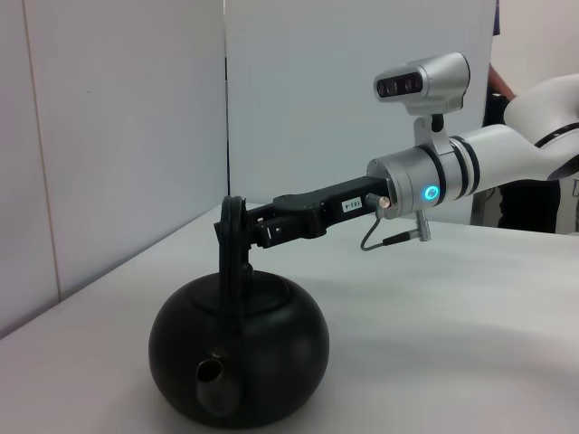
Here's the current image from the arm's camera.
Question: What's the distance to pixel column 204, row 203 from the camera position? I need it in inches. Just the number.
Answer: 35.3

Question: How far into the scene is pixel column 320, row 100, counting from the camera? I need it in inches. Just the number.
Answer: 34.3

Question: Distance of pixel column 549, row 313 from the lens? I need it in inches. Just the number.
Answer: 22.5

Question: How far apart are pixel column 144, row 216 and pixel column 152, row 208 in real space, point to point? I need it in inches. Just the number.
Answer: 0.8

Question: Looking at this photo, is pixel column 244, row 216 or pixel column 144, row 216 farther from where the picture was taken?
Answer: pixel column 144, row 216

